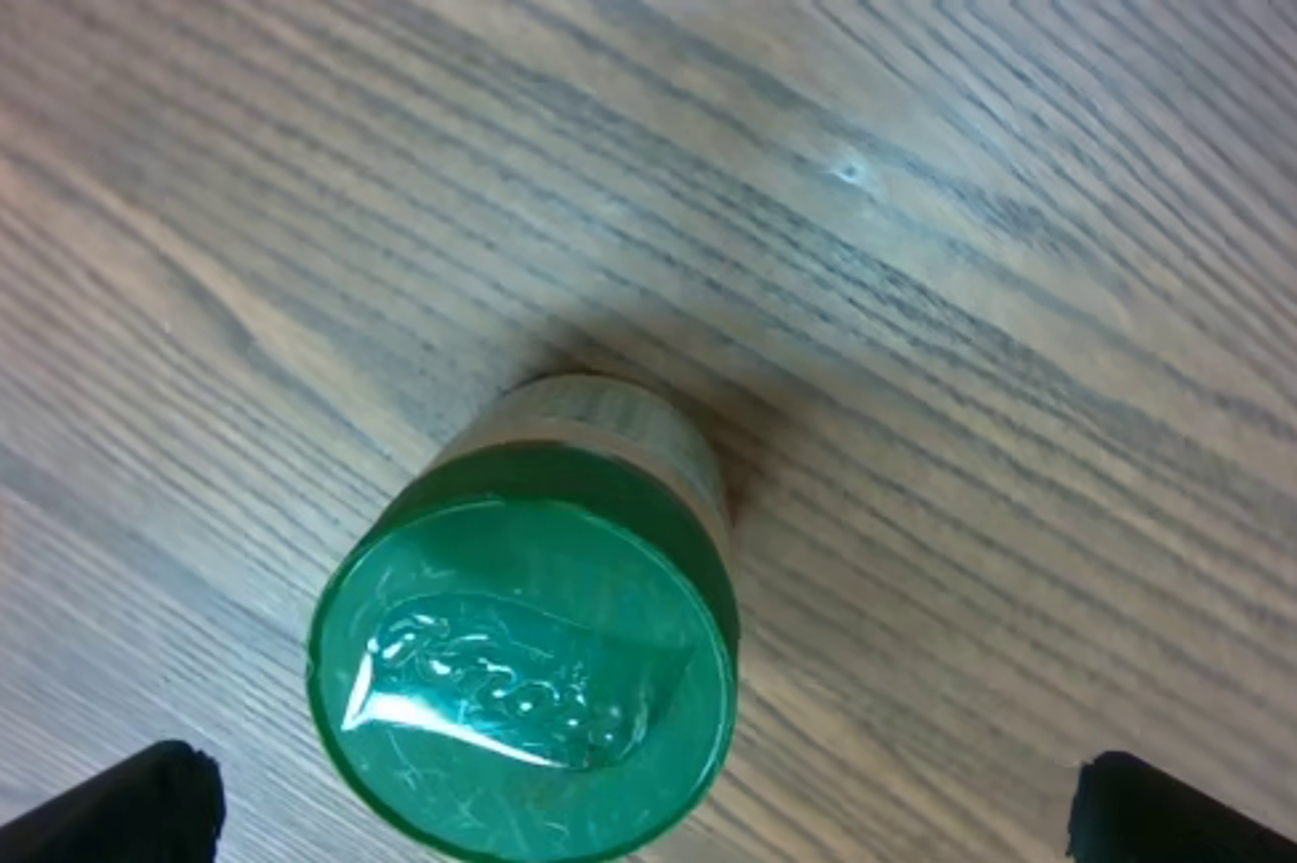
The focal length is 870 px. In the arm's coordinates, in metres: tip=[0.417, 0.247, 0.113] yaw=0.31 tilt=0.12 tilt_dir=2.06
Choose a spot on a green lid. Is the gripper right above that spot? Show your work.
Green lid: at (525, 624)
Going straight down, the gripper lands at: (668, 660)
Gap right in the picture ~ -0.019 m
Gap up in the picture ~ 0.005 m
Picture right, in the arm's axes = (cos(yaw), sin(yaw)) = (cos(0.31), sin(0.31)) = (0.952, 0.305)
Picture up, in the arm's axes = (-sin(yaw), cos(yaw)) = (-0.305, 0.952)
Move = gap right * picture right + gap up * picture up = -0.019 * (0.952, 0.305) + 0.005 * (-0.305, 0.952) = (-0.020, -0.001) m
Goal = tip + move = (0.417, 0.247) + (-0.020, -0.001) = (0.397, 0.246) m
Distance to move = sqrt((-0.020)**2 + (-0.001)**2) = 0.02002 m
Lined up (within 0.02 m)? 0.02002 >= 0.02, so no
